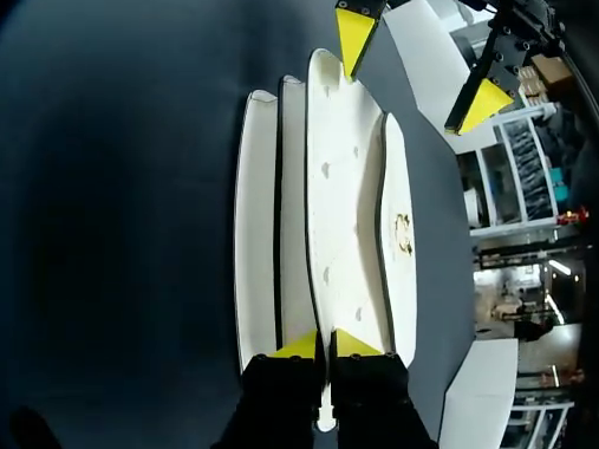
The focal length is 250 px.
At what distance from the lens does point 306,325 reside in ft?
0.329

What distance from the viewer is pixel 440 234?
15.31 inches

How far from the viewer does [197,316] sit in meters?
0.117

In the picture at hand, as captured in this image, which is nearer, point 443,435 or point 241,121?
point 241,121

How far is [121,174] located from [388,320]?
16.7 centimetres

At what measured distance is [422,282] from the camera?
0.999 feet

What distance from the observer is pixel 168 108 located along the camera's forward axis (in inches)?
4.77

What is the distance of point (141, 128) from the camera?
0.110 meters

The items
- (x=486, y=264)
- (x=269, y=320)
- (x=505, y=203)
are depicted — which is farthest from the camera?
(x=486, y=264)

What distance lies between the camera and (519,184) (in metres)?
1.741

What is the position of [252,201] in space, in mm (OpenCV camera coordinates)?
(-28, -14, 148)

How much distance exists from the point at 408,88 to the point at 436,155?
159 mm

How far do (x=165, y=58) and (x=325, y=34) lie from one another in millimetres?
223

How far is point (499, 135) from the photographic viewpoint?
1.940 metres

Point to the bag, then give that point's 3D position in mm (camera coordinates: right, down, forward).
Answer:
[342,205], at (20, -9, 117)

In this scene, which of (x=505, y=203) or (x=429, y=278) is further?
(x=505, y=203)

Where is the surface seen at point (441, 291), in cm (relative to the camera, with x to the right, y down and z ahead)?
(23.4, 11.0, 35.7)
